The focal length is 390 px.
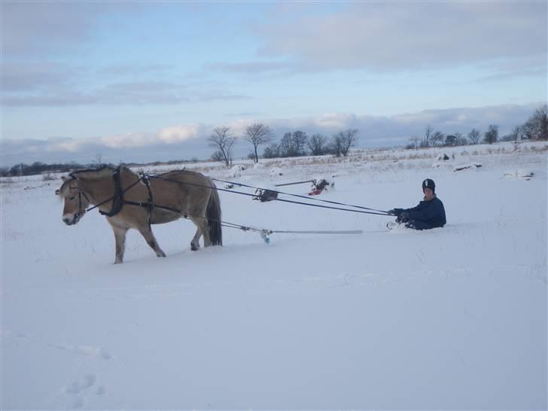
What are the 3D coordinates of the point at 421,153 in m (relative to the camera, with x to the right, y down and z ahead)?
(19.33, -6.84, 51.00)

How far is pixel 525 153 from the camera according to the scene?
30797 millimetres

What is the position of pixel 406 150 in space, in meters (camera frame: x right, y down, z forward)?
(26.62, -11.15, 78.62)

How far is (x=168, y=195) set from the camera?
7.33m

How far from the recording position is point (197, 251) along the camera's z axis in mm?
7441

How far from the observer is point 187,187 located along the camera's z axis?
752 cm

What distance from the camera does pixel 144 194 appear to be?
6973mm

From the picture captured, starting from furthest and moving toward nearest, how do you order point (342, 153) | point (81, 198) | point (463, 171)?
point (342, 153) → point (463, 171) → point (81, 198)

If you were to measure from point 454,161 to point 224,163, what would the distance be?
47260mm

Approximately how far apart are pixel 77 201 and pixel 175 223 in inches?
312

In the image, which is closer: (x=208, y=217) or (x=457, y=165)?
(x=208, y=217)

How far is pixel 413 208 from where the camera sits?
7.48m

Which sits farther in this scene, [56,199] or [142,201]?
[56,199]

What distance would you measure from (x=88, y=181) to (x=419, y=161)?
32.4 metres

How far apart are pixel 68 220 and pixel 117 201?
0.80m

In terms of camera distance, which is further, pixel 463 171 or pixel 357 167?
pixel 357 167

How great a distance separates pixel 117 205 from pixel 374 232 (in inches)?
189

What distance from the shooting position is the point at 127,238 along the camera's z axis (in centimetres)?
1114

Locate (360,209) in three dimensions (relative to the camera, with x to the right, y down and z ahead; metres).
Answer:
(3.16, 0.15, 14.29)

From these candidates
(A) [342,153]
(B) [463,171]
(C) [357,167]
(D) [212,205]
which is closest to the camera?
(D) [212,205]

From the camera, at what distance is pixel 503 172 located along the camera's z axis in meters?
19.7

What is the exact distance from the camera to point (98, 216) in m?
17.5

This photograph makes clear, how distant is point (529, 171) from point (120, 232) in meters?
17.0
